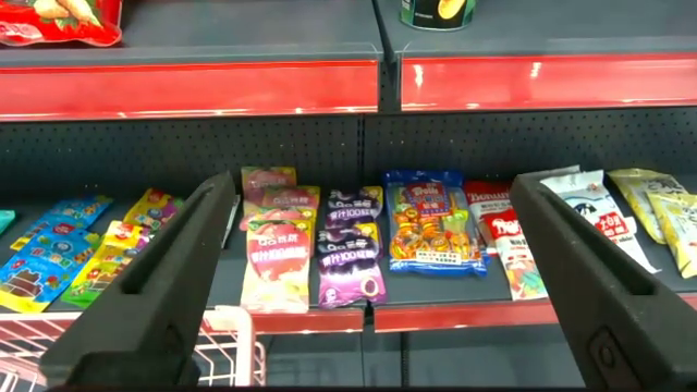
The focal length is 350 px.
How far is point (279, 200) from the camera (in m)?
0.718
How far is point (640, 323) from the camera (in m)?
0.069
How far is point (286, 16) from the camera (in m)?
0.331
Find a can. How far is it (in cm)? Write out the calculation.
Pixel: (443, 15)
Edges: (400, 15), (472, 15)
Apparent size = 472 − 400 = 72 px
Physical size ≈ 6.3 cm
Distance = focal length × physical size ÷ apparent size = 350 × 6.3 ÷ 72 = 30.6 cm
